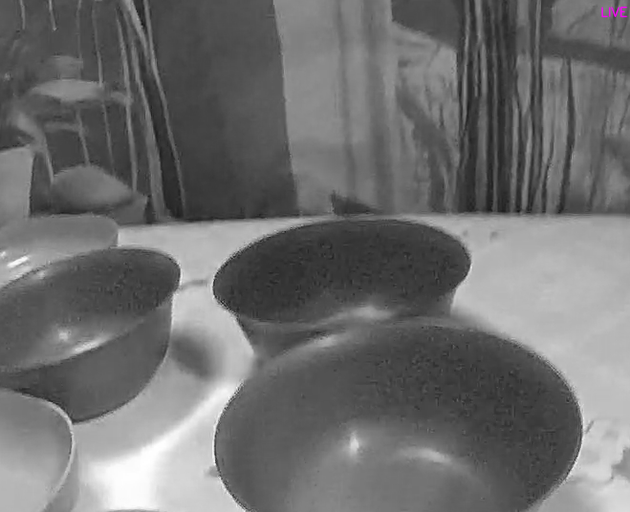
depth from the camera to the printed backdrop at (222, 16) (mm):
580
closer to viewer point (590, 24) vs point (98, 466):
point (98, 466)
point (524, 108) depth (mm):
545
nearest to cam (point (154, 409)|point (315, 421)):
point (315, 421)
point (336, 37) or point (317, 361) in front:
point (317, 361)
